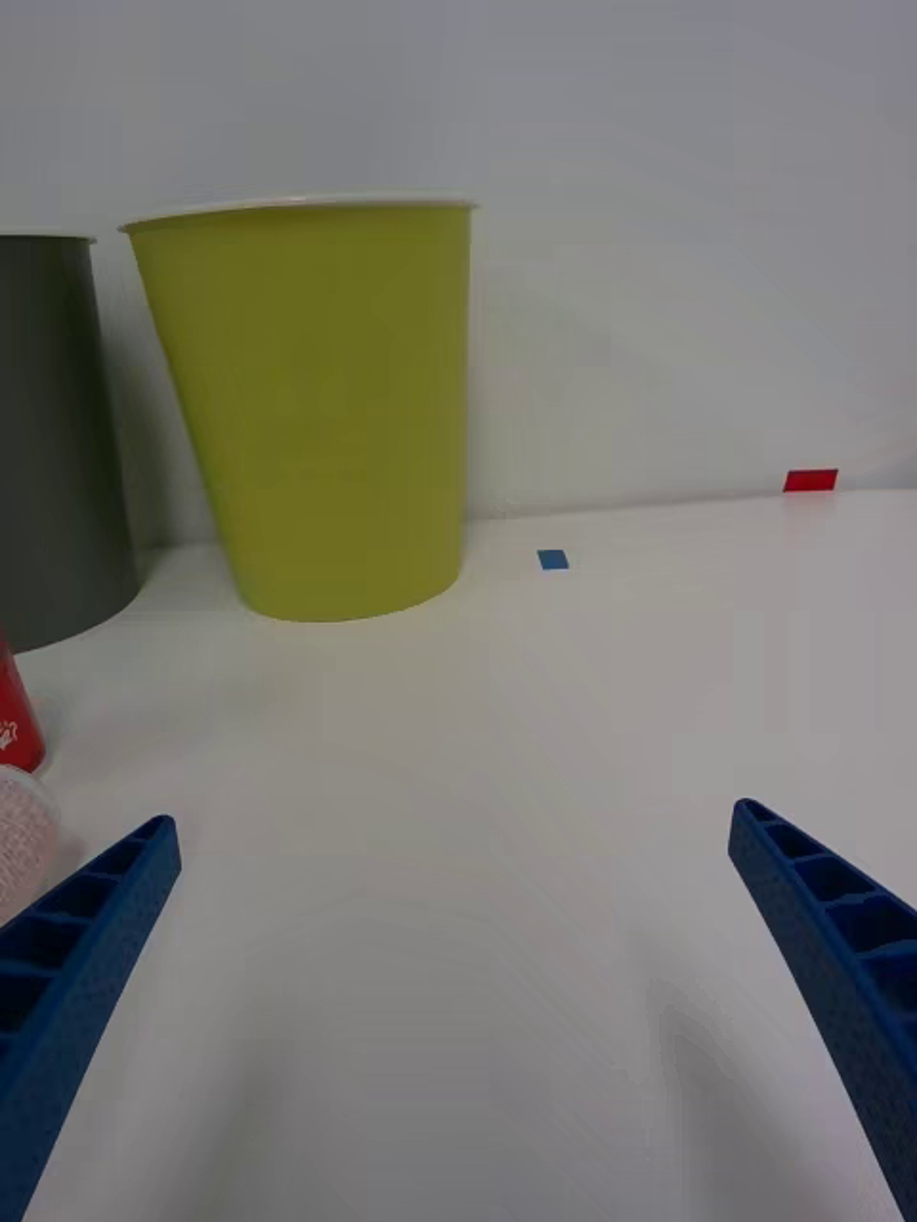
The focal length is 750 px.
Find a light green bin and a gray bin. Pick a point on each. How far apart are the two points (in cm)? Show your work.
Light green bin: pixel (323, 392), depth ≈ 39.9 cm
Gray bin: pixel (65, 545), depth ≈ 45.3 cm
Gap in the image plane ≈ 18.4 cm
Depth gap = 45.3 − 39.9 = 5.4 cm
Distance = √(gap in the image plane² + depth gap²) = √(18.4² + 5.4²) = 19.2 cm
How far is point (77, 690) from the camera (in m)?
0.406
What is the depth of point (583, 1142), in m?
0.182
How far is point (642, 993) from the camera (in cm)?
21.9
